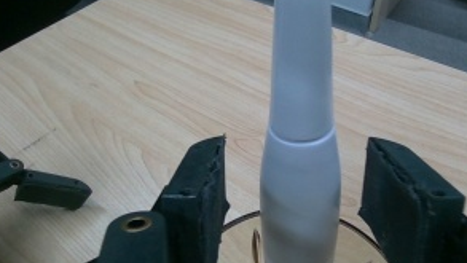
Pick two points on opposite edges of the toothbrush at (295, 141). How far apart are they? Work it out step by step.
True size: about 1.4 cm
Opposite edges: (266, 141), (335, 141)
Size in pixels = 335 - 266 = 69 px
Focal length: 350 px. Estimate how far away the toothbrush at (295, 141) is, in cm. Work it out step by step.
Depth = focal length * true size / size in pixels = 350 * 1.4 / 69 = 7.1 cm
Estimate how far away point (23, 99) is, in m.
0.317
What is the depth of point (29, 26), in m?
1.220
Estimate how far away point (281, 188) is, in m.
0.074
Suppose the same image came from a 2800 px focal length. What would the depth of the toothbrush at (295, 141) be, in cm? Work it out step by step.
Depth = focal length * true size / size in pixels = 2800 * 1.4 / 69 = 56.8 cm
